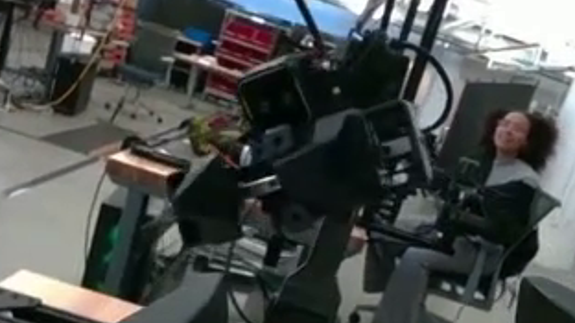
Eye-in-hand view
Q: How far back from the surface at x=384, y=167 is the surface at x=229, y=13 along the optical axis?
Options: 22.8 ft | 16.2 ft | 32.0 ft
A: 16.2 ft
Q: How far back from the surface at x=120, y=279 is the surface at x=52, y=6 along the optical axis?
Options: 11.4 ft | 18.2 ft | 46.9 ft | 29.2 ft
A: 11.4 ft
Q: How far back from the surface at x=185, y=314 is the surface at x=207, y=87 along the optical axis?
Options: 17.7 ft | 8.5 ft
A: 17.7 ft
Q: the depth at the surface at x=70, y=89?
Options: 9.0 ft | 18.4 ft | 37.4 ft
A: 18.4 ft
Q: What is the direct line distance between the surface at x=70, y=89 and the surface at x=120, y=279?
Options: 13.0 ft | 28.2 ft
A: 13.0 ft
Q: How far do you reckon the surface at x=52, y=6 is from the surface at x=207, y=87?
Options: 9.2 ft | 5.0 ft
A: 5.0 ft
